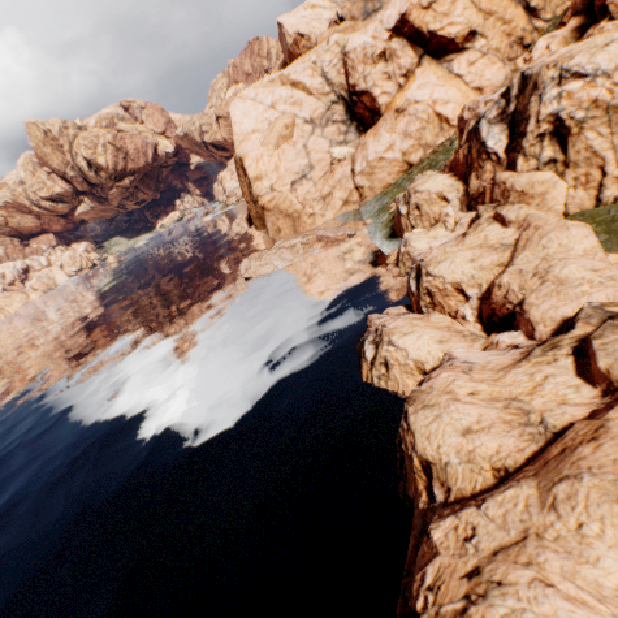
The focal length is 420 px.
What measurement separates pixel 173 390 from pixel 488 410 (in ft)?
75.6

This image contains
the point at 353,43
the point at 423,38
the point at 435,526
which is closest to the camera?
the point at 435,526

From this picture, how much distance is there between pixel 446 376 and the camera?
13.7m

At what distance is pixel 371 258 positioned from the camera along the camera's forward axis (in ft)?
120

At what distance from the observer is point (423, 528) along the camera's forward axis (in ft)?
36.5

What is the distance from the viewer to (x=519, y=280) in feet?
58.8

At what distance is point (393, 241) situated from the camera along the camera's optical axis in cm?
3689

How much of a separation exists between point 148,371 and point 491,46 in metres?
54.7

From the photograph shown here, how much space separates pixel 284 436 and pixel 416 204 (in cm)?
2106

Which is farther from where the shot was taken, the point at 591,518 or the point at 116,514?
the point at 116,514

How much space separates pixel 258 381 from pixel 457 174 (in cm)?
2090

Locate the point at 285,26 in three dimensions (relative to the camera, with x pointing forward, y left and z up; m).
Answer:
(68.73, 4.14, 45.92)

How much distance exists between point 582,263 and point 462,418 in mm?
9325

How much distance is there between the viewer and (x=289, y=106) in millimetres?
61855

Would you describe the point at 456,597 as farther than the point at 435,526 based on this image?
No

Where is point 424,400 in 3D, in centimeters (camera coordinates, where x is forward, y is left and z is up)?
(1306, -347, -280)

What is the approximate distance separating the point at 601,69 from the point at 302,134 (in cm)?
4512

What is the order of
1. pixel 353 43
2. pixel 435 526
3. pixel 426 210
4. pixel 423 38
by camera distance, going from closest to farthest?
1. pixel 435 526
2. pixel 426 210
3. pixel 423 38
4. pixel 353 43

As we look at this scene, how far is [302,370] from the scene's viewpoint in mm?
24955

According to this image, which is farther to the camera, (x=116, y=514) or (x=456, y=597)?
(x=116, y=514)

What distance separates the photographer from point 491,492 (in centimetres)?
920

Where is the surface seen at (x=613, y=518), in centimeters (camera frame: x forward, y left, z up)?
(712, -483, -337)

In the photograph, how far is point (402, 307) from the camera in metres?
26.5
